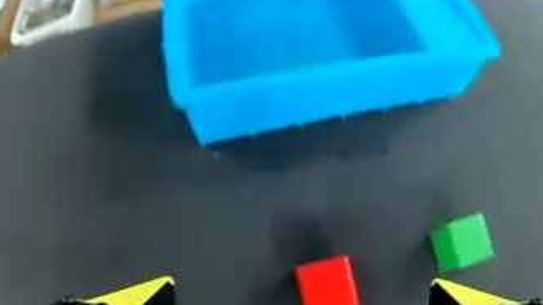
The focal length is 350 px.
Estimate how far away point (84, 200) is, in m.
0.22
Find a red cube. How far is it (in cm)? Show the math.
Position in the image: (329, 284)
Opposite edges: (298, 294), (355, 282)
Span in the image = √((355 − 298)² + (294 − 282)²) = 58 px
Actual span ≈ 3.3 cm
Depth = focal length × actual span / span in the image = 350 × 3.3 / 58 = 19.9 cm
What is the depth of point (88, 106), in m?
0.25
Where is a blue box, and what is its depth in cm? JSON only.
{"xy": [321, 91], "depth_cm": 21.7}
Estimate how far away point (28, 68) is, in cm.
25.8
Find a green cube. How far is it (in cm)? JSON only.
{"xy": [461, 241], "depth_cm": 20.5}
